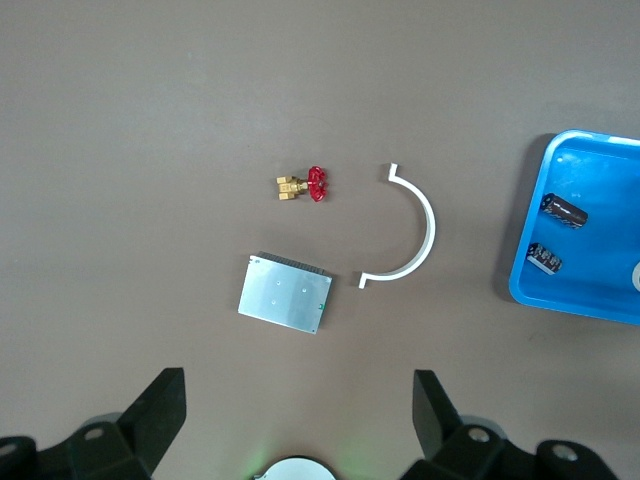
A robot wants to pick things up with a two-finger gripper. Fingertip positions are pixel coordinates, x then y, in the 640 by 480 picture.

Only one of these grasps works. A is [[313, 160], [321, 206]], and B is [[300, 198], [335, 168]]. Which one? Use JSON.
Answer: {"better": "A", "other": "blocked"}

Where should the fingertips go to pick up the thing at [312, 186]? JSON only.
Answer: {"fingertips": [[303, 185], [331, 182]]}

